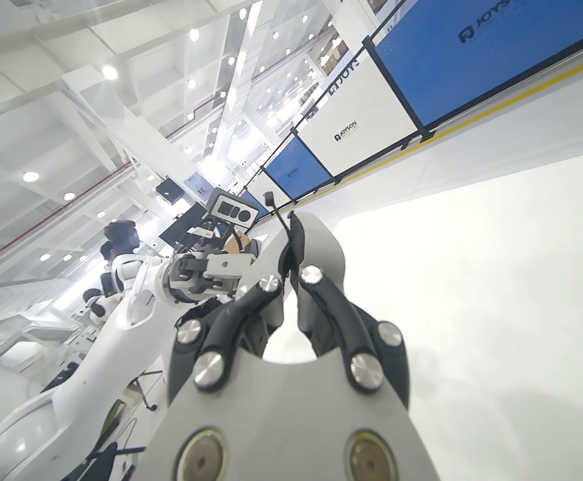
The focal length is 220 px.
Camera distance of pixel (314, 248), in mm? Its depth is about 98 mm.
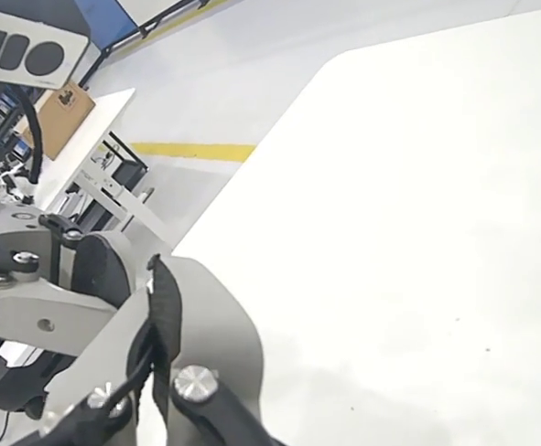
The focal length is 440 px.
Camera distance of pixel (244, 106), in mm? Its depth is about 2260 mm.
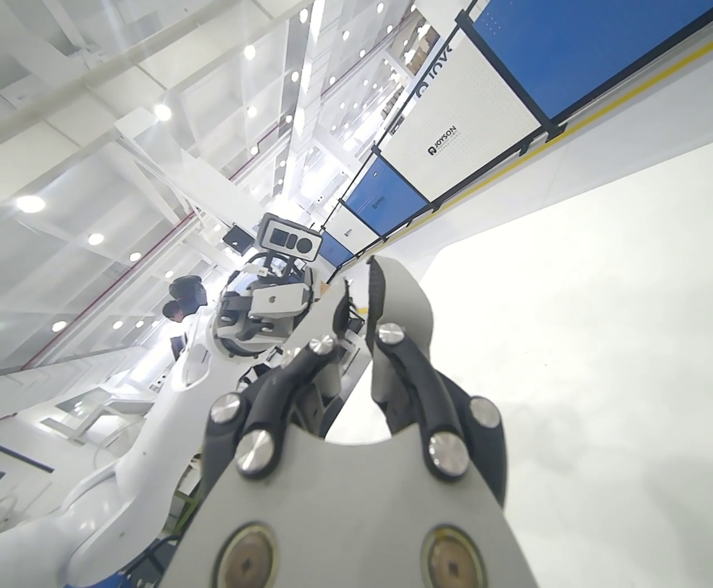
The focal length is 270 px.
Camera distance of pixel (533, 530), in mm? Its depth is about 201 mm.
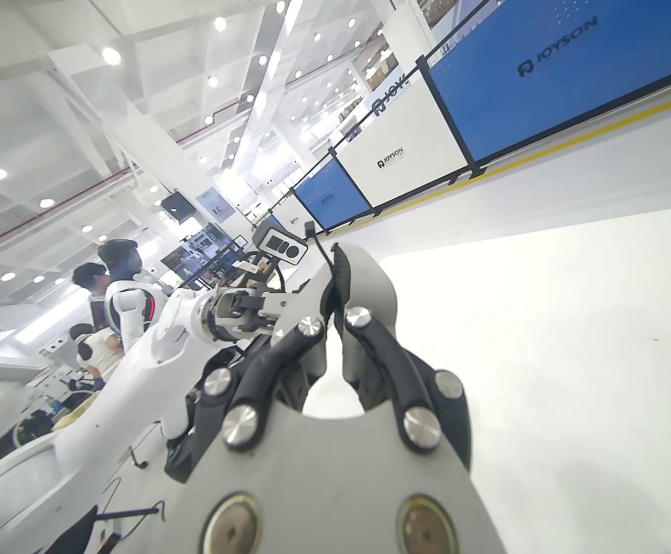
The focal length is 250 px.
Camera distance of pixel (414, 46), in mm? Its depth is about 4418 mm.
